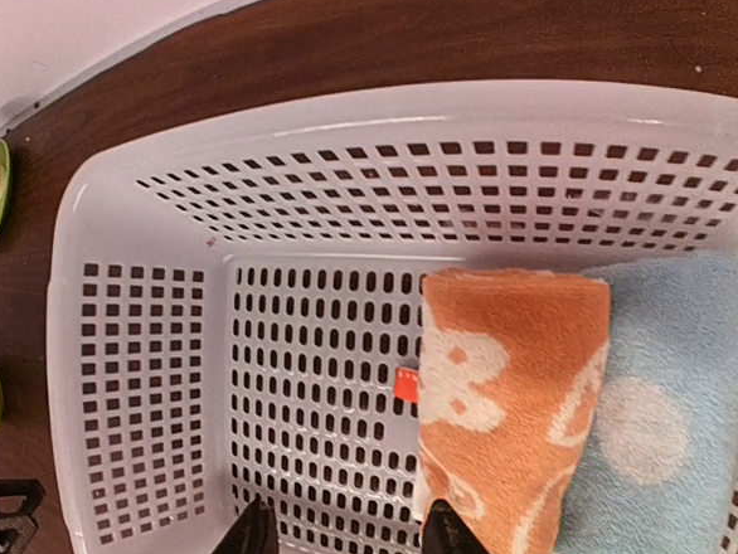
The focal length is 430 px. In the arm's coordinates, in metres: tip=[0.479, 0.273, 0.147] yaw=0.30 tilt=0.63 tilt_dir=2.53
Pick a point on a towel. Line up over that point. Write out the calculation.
Towel: at (515, 341)
Where the gripper would land: (425, 441)
Error right in the image ≈ 0.035 m
Error up in the image ≈ 0.040 m
Image right, in the arm's axes = (cos(yaw), sin(yaw)) = (cos(0.30), sin(0.30)) = (0.955, 0.296)
Image up, in the arm's axes = (-sin(yaw), cos(yaw)) = (-0.296, 0.955)
Move = error right × image right + error up × image up = 0.035 × (0.955, 0.296) + 0.040 × (-0.296, 0.955) = (0.022, 0.049) m
Target = tip + move = (0.479, 0.273) + (0.022, 0.049) = (0.501, 0.322) m
Distance to move = √(0.022² + 0.049²) = 0.054 m
Already lined up (within 0.02 m)? 0.054 ≥ 0.02, so no
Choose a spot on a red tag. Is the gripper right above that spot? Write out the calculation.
Red tag: at (406, 388)
Where the gripper would land: (425, 441)
Error right in the image ≈ -0.022 m
Error up in the image ≈ 0.013 m
Image right, in the arm's axes = (cos(yaw), sin(yaw)) = (cos(0.30), sin(0.30)) = (0.955, 0.296)
Image up, in the arm's axes = (-sin(yaw), cos(yaw)) = (-0.296, 0.955)
Move = error right × image right + error up × image up = -0.022 × (0.955, 0.296) + 0.013 × (-0.296, 0.955) = (-0.025, 0.006) m
Target = tip + move = (0.479, 0.273) + (-0.025, 0.006) = (0.454, 0.279) m
Distance to move = √((-0.025)² + 0.006²) = 0.026 m
Lined up (within 0.02 m)? 0.026 ≥ 0.02, so no
